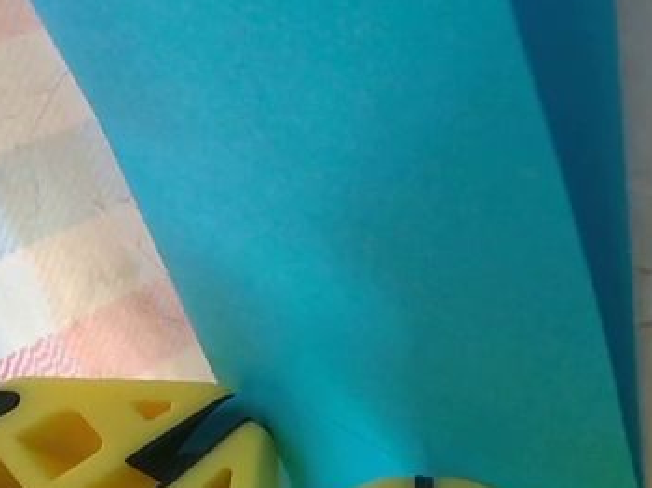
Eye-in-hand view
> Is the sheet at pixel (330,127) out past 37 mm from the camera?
Yes
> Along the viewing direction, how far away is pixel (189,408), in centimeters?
13.0 cm
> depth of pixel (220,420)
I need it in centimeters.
13.4 cm
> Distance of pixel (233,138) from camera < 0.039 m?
No
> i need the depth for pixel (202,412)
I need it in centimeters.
13.1 cm
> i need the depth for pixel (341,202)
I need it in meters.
0.079 m
